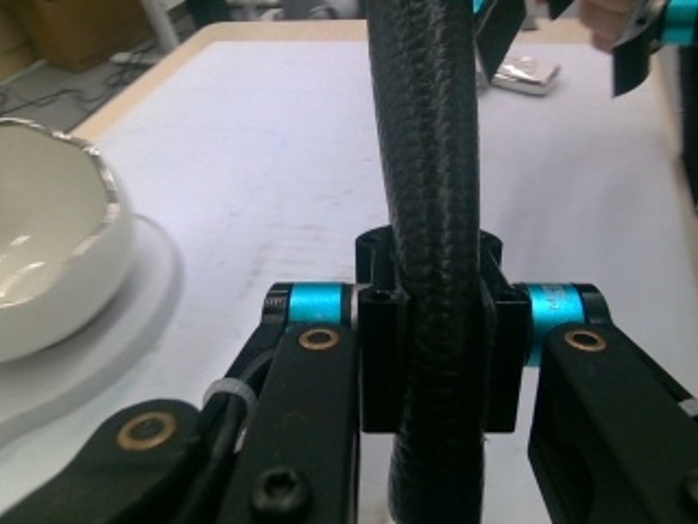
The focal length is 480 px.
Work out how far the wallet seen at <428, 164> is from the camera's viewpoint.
8.5 cm

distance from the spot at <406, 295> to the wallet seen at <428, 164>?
2.4 cm

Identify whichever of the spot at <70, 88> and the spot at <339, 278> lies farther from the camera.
the spot at <70, 88>

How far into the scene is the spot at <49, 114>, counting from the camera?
198.7 cm

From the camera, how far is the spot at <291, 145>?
41.5 cm

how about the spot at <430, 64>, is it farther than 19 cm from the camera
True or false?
false

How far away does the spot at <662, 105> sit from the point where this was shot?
37.5 cm

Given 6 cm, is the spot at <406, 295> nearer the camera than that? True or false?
false

